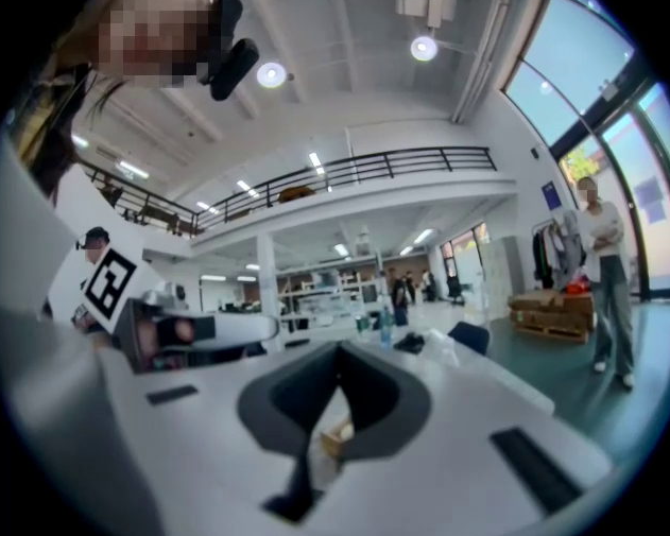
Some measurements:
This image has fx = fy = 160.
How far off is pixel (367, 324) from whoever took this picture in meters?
1.03 meters
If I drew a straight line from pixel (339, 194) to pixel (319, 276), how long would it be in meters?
1.46 meters
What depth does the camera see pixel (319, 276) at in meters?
2.74 meters
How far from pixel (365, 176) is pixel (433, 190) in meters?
1.35 meters
